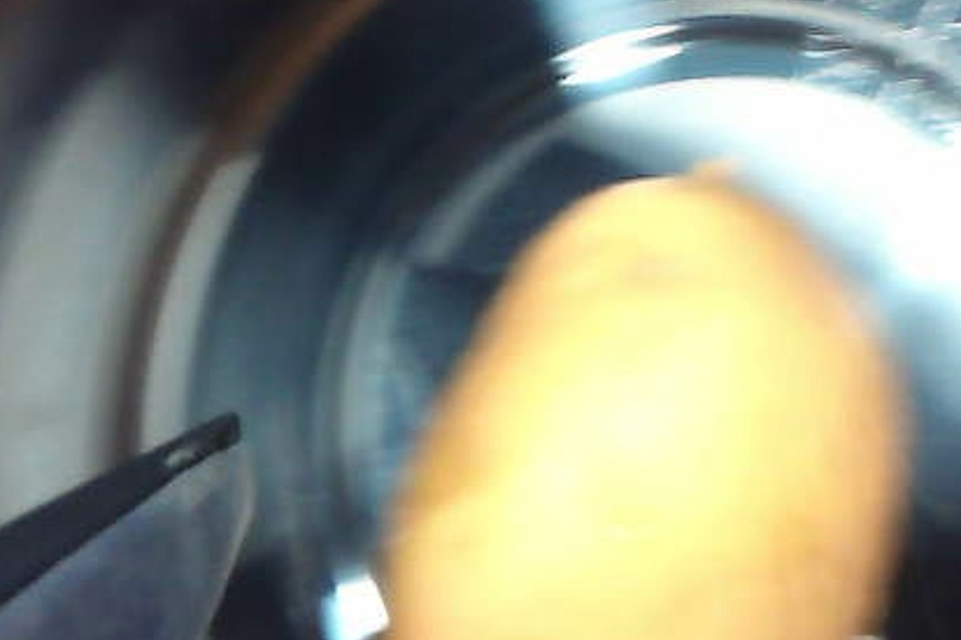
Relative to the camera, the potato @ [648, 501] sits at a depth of 4.4 inches.
